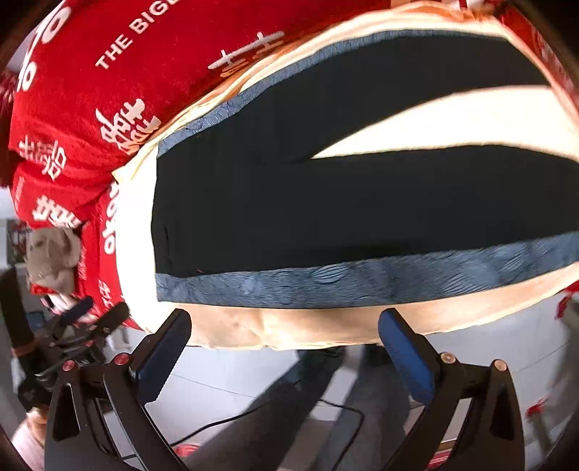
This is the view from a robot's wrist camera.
Now determine: the spot at pixel 421,230 or the spot at pixel 353,327, which is farther from the camera?
The spot at pixel 353,327
The spot at pixel 196,161 vs the spot at pixel 253,112, which is nearer the lens?
The spot at pixel 253,112
camera to the spot at pixel 159,88 distance pls
In millimetres, please.
303 mm
What distance separates the spot at pixel 238,307 from the camera? In millimetres, please.
336 mm
how far away is the spot at pixel 215,412 from the camera in this shot
In millimetres, please.
1048 mm
